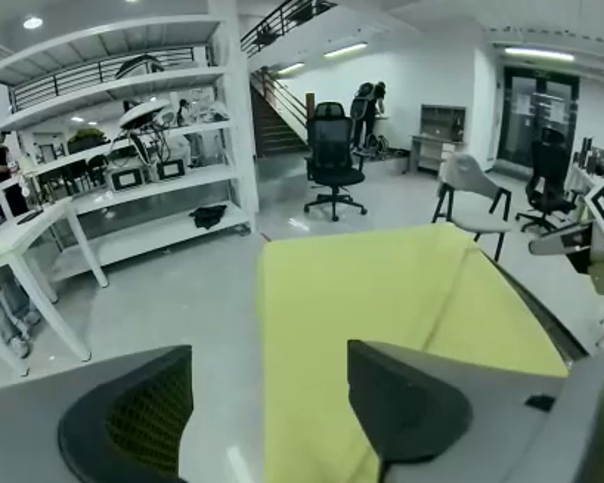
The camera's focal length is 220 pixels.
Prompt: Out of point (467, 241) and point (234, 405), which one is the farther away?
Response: point (234, 405)

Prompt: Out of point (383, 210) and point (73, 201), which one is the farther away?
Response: point (383, 210)

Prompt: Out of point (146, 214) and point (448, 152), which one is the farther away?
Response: point (448, 152)

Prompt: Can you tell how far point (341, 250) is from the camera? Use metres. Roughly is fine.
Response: 0.6

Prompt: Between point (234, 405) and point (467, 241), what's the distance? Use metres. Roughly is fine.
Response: 1.1

